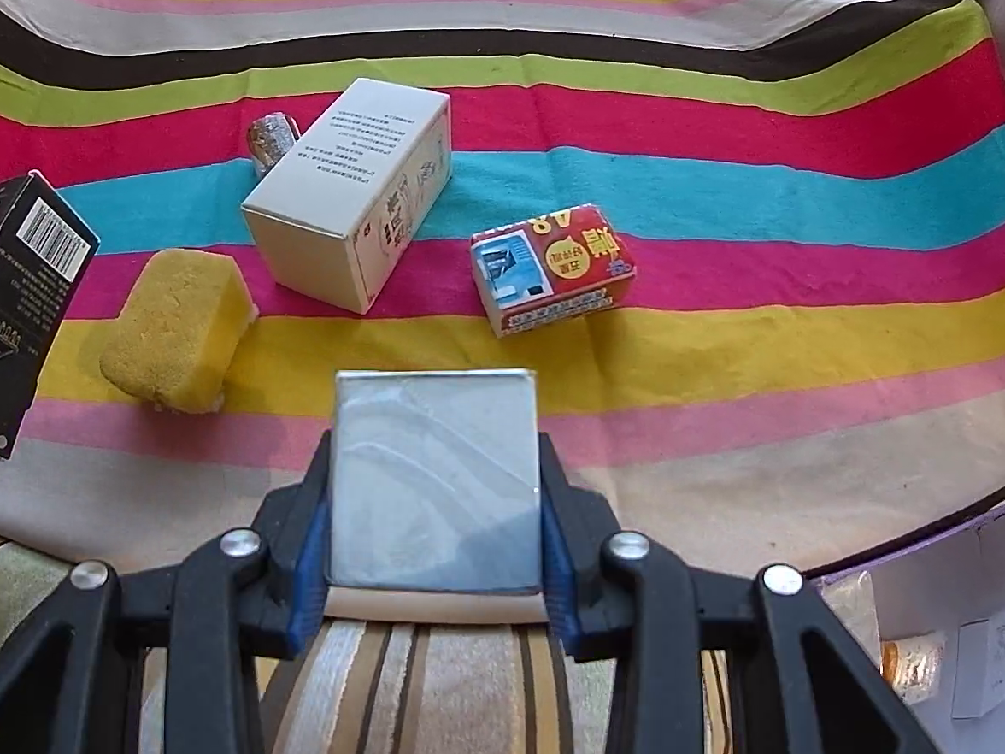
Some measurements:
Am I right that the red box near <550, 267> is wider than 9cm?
nope
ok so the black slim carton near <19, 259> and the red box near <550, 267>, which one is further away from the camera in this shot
red box
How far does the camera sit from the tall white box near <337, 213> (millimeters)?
188
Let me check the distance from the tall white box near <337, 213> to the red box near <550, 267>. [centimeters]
8.3
